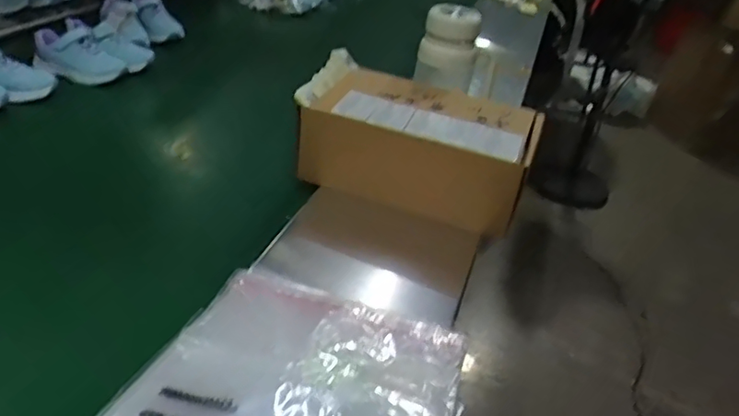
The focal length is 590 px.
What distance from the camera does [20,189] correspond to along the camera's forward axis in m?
0.777

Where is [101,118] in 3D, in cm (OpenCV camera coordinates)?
(-45.9, -15.4, 101.1)

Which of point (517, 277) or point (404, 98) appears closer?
point (404, 98)

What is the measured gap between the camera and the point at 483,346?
5.056 ft

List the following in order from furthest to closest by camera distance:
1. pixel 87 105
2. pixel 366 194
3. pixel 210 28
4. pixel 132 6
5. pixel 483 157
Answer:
pixel 210 28
pixel 132 6
pixel 87 105
pixel 366 194
pixel 483 157

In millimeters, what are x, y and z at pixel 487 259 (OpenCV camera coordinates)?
(342, 148, 1702)

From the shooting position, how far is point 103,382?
779 millimetres

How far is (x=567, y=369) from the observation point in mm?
1573

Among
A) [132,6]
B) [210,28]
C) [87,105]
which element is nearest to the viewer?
[87,105]

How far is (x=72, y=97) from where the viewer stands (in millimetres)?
1020

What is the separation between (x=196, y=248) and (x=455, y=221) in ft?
1.159

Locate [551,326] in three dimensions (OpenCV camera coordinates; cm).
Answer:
(50.7, 33.0, 164.1)

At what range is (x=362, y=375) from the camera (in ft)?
1.717

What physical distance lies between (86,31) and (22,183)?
443mm

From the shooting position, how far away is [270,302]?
0.609m

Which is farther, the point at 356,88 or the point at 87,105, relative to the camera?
the point at 87,105

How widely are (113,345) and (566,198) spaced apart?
1964mm

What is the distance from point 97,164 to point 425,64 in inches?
21.39

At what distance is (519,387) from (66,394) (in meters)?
1.078

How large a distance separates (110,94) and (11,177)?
1.141 feet

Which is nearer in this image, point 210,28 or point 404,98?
point 404,98

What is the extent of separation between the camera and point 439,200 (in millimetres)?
810

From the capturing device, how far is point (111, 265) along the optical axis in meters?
0.784
